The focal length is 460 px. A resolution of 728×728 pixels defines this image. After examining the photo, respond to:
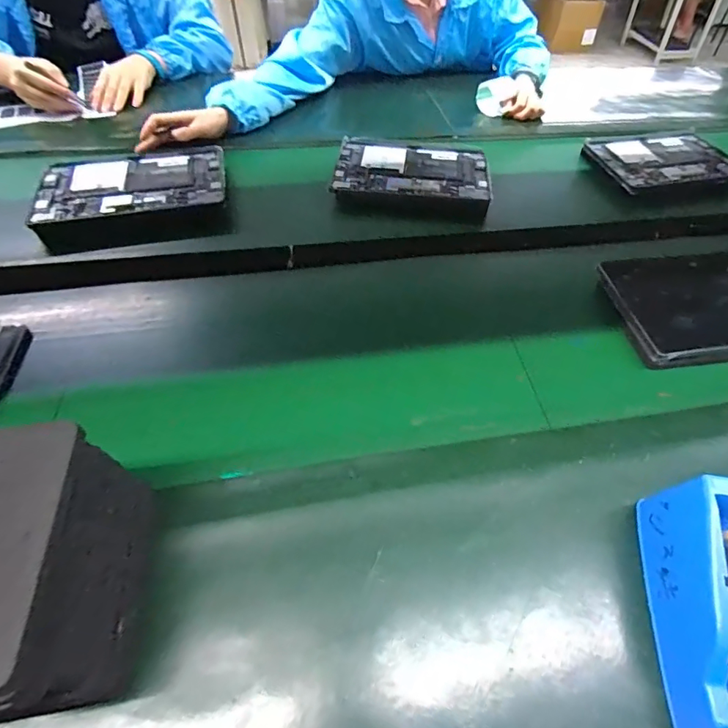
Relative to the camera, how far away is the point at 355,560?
404 millimetres

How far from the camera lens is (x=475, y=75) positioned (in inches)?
42.82

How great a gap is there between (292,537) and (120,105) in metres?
0.897

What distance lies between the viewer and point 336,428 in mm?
503

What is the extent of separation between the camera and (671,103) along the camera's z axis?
3.219 feet

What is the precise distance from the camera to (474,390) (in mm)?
516

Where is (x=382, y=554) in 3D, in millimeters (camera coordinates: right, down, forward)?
(20, 165, 406)

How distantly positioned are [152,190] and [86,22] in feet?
2.166

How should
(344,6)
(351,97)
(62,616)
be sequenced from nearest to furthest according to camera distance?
(62,616)
(344,6)
(351,97)

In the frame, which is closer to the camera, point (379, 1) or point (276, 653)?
point (276, 653)

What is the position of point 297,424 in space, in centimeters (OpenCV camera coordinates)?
(-6.6, 6.4, 50.7)

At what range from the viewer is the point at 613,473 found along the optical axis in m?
0.437

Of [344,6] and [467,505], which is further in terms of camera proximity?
[344,6]

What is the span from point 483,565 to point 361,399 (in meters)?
0.209

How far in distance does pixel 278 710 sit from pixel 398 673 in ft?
0.296

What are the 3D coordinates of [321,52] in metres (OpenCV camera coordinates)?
(-0.077, -0.630, 0.940)

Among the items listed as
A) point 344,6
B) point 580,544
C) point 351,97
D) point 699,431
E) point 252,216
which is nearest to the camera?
point 580,544

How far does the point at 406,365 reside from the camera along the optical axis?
1.733ft

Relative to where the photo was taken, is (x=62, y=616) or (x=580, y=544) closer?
(x=62, y=616)

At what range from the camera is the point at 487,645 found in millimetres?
367

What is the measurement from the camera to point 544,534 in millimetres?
411

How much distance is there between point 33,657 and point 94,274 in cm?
51.8

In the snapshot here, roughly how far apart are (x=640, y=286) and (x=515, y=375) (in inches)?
8.83
